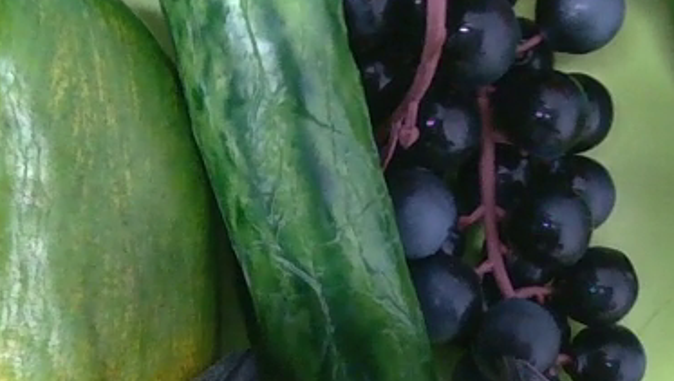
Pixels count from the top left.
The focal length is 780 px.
point (555, 165) to point (299, 199) dist (cm): 6.3
point (398, 127) depth estimate (cm): 14.7
point (299, 199) distance from lens (cm): 12.6
depth of point (174, 38) (cm): 13.0
